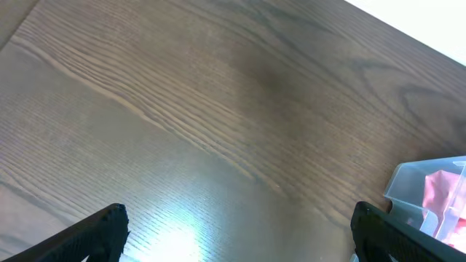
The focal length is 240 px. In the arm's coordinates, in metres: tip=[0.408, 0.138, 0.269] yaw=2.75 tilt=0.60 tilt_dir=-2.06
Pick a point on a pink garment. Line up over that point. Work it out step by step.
Pink garment: pixel (440, 180)
Where the gripper would land: (220, 177)
Gap right in the image ≈ 0.305 m
Gap up in the image ≈ -0.001 m
Image right, in the arm's axes = (cos(yaw), sin(yaw)) = (cos(2.75), sin(2.75)) = (-0.924, 0.382)
Image up, in the arm's axes = (-sin(yaw), cos(yaw)) = (-0.382, -0.924)
Move = gap right × image right + gap up × image up = 0.305 × (-0.924, 0.382) + (-0.001) × (-0.382, -0.924) = (-0.281, 0.117) m
Goal = tip + move = (0.408, 0.138) + (-0.281, 0.117) = (0.127, 0.255) m
Distance to move = √((-0.281)² + 0.117²) = 0.304 m
Lined up before the move (within 0.02 m)? 0.304 ≥ 0.02, so no
